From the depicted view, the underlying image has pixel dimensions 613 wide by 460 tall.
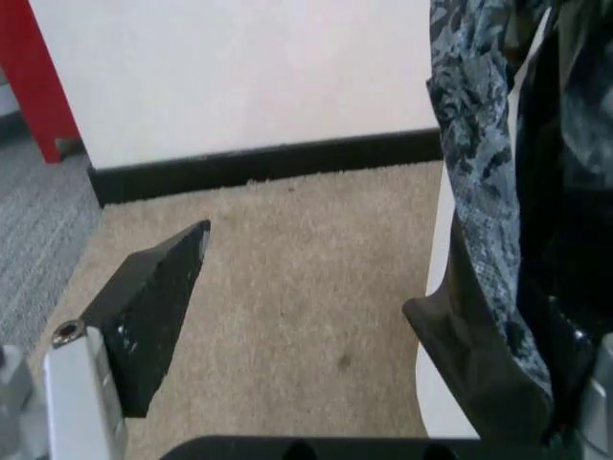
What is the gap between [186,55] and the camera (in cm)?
46.8

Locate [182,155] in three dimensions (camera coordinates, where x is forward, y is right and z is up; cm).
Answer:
(54.1, -21.5, 10.2)

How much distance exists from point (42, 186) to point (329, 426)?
0.66 m

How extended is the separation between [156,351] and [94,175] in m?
0.56

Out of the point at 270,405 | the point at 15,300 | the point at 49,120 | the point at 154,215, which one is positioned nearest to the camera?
the point at 270,405

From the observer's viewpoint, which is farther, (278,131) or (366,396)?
(278,131)

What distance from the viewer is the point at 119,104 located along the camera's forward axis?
0.49 meters

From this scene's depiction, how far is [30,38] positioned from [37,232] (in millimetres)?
266

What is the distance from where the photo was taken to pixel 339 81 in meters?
0.52

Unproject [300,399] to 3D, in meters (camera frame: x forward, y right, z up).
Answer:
(0.329, -0.005, -0.132)

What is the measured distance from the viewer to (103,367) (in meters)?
0.07

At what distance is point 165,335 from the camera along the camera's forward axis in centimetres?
9.3

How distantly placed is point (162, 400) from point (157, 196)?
0.31 meters

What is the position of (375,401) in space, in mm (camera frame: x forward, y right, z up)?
(326, 75, -133)

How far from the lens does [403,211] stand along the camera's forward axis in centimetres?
51.6

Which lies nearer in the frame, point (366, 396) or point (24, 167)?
point (366, 396)

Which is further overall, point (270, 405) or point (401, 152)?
point (401, 152)

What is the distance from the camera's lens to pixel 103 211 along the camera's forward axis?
53.8 centimetres

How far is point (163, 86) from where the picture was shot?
19.09 inches

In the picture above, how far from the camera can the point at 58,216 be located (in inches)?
21.28

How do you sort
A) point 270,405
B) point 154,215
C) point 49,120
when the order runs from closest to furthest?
1. point 270,405
2. point 154,215
3. point 49,120

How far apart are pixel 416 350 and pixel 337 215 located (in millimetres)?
212

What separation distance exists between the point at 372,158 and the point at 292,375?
355 millimetres
